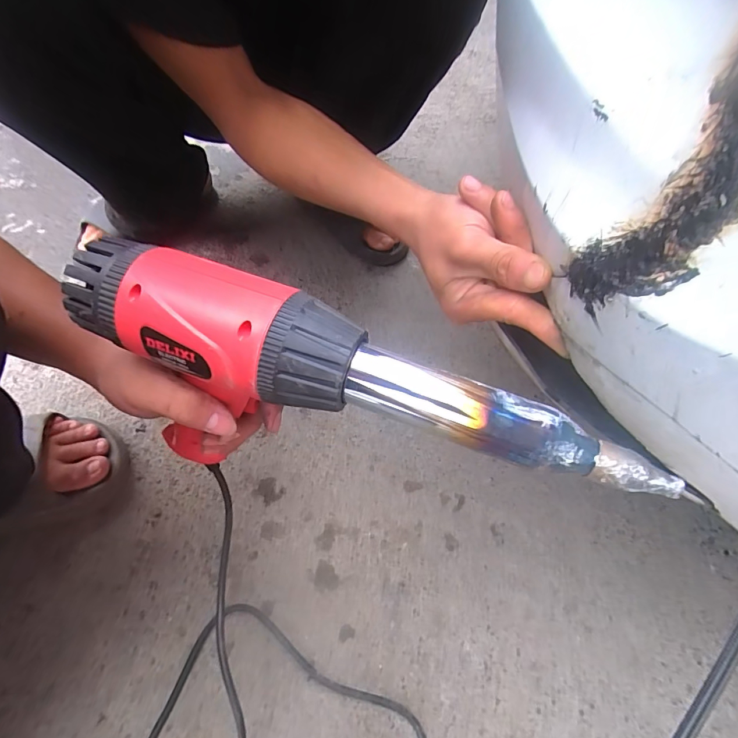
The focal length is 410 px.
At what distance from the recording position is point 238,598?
41.1cm

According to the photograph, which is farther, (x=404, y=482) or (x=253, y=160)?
(x=404, y=482)

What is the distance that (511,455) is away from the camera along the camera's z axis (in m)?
0.19

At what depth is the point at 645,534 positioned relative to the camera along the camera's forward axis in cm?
46.5

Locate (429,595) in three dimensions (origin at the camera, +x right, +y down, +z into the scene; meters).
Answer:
(0.063, 0.236, 0.429)

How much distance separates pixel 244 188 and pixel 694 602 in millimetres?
843

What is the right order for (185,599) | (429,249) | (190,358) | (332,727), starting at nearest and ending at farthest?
(190,358) < (429,249) < (332,727) < (185,599)

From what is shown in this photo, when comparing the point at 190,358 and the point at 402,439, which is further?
the point at 402,439

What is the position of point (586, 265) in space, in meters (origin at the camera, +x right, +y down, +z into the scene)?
(0.099, -0.047, 0.187)

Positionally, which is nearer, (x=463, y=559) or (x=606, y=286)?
(x=606, y=286)

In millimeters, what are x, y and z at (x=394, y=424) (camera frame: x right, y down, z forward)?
(32, 70, 522)

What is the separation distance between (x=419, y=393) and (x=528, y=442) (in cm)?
5.3

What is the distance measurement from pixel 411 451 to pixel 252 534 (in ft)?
0.67

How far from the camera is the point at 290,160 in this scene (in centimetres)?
34.1

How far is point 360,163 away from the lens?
0.33m

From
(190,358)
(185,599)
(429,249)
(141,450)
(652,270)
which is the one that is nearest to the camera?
(652,270)

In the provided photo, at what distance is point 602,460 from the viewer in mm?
179

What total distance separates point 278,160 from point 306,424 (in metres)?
0.30

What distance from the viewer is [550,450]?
178mm

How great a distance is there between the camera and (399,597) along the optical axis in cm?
42.7

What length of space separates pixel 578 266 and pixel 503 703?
0.41 metres

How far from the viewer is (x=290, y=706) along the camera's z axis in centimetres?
37.4

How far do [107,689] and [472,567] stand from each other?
1.191 feet
